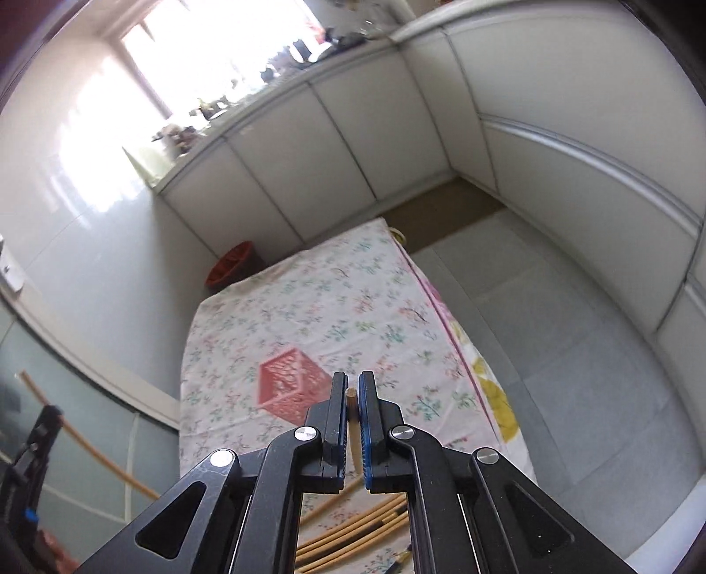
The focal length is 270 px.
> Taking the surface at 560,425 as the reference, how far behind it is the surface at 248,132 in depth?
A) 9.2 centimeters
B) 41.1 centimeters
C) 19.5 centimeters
B) 41.1 centimeters
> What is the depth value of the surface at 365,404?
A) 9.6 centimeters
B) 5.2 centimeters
A) 9.6 centimeters
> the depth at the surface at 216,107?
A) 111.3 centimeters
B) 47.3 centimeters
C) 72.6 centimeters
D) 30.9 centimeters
A) 111.3 centimeters
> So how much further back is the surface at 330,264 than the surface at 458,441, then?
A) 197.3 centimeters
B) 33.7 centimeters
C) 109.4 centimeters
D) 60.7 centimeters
B) 33.7 centimeters
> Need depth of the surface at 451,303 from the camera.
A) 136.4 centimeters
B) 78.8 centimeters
B) 78.8 centimeters
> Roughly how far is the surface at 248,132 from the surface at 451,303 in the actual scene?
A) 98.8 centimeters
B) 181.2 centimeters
A) 98.8 centimeters
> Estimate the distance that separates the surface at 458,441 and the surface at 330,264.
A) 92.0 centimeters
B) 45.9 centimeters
B) 45.9 centimeters
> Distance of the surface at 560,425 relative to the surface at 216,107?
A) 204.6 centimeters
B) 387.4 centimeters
A) 204.6 centimeters
